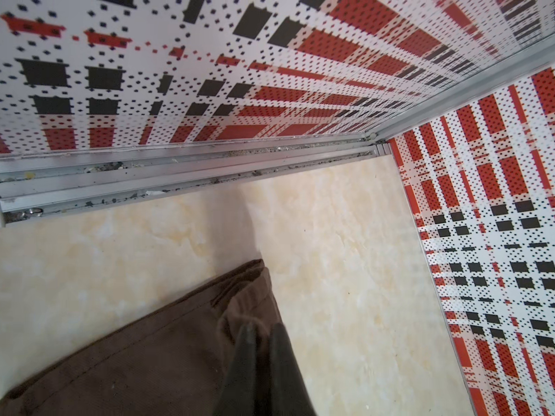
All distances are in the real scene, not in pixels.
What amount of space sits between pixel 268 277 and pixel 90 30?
0.237 meters

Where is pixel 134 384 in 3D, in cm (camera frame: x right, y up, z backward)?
(-11.0, -12.7, -17.2)

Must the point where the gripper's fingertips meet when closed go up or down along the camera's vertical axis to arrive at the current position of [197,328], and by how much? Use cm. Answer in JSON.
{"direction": "down", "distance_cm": 5.4}

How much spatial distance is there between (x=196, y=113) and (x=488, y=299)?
2.230ft

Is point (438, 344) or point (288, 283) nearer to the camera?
point (288, 283)

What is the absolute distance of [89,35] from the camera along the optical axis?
0.119 meters

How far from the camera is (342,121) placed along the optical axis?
444 millimetres

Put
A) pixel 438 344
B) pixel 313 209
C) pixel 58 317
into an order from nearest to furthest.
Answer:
pixel 58 317, pixel 313 209, pixel 438 344

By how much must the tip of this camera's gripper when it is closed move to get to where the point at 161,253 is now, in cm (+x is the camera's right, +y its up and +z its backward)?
(-10.0, 1.1, -11.2)

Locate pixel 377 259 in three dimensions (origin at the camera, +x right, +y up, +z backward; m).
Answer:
(0.175, -0.085, -0.430)

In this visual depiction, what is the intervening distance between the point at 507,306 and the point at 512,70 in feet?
1.408

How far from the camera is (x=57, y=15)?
10.4 centimetres

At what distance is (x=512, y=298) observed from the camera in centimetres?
51.4

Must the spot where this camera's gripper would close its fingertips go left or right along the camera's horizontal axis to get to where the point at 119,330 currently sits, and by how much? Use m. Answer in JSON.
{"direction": "left", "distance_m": 0.116}

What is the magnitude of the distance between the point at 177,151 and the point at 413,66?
1.039 ft

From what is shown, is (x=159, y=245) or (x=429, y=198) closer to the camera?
(x=159, y=245)

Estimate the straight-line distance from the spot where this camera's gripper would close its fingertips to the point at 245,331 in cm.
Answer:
1.1

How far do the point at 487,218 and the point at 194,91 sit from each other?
23.60 inches

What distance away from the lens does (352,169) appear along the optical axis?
438mm

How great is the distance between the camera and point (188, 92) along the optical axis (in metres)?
0.196

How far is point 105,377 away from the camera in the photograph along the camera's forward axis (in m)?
0.162

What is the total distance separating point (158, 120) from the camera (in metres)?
0.221

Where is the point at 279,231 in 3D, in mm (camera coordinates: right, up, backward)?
(1, -28, -300)

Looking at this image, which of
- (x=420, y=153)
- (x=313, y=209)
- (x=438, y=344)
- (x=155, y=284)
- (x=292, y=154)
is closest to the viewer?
(x=155, y=284)

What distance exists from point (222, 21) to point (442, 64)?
1.101 feet

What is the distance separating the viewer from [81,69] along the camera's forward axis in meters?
0.136
